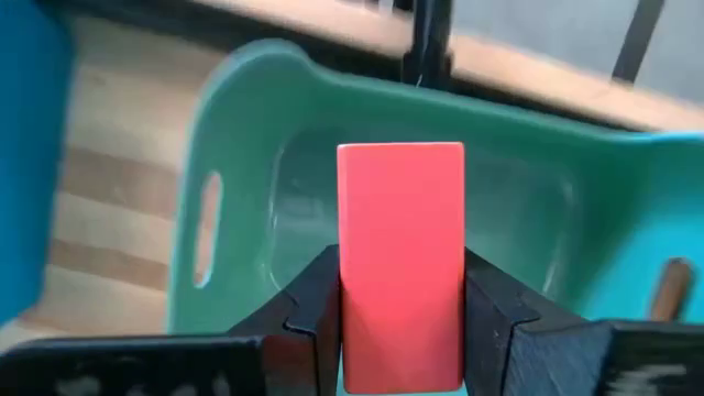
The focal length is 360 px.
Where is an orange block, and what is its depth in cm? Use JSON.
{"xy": [399, 177], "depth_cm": 8.1}
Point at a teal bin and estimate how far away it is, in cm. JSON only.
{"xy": [585, 210], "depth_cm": 20.7}
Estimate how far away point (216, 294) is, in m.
0.16
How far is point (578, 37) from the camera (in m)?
0.20
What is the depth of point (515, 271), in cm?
22.0
